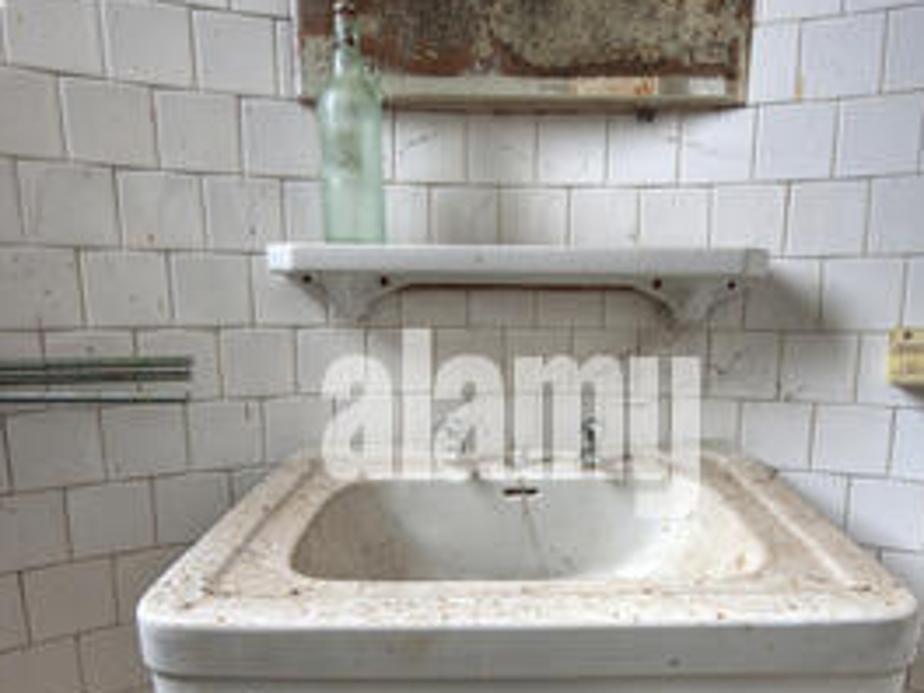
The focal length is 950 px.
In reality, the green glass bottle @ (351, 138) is 0.074 metres wide.
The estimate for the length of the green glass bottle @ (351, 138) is 0.295 metres.
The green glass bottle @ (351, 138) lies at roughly 1.173 metres from the camera.
